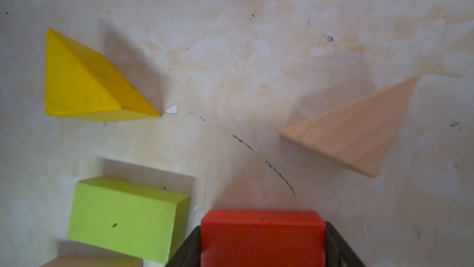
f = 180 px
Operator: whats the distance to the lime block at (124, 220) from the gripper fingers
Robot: about 7.0 centimeters
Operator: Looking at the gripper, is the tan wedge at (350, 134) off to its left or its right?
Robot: right
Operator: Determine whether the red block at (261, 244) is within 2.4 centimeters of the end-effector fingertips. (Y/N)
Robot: Y
